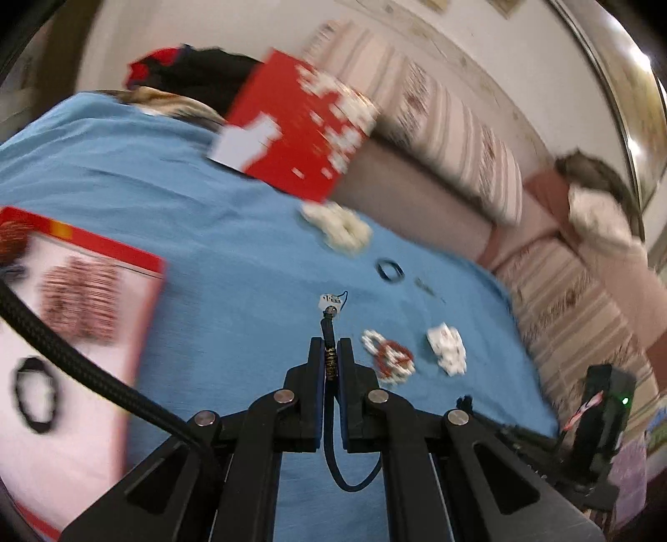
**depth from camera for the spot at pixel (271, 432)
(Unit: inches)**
2.4 inches

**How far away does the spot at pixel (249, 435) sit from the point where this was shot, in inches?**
2.3 inches

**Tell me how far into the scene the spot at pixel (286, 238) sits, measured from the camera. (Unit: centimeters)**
36.3 centimeters

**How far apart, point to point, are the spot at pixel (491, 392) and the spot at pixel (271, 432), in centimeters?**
47.1 centimeters

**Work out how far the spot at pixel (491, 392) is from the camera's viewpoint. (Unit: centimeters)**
37.3 centimeters

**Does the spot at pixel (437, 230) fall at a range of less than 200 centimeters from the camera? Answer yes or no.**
yes

